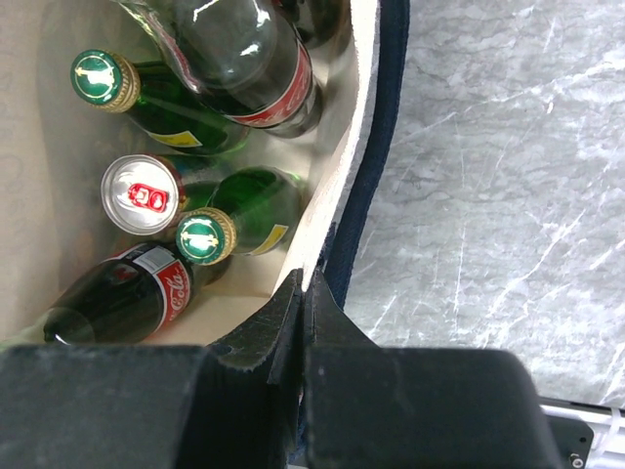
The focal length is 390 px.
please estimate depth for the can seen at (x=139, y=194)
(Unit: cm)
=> 24.2 centimetres.
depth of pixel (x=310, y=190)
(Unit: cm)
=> 32.9 centimetres.
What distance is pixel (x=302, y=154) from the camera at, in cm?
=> 35.4 centimetres.
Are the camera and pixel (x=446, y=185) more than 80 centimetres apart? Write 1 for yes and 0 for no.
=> 0
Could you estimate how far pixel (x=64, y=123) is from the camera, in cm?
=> 21.8 centimetres.
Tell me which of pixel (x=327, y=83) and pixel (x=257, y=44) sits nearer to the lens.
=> Pixel (x=257, y=44).
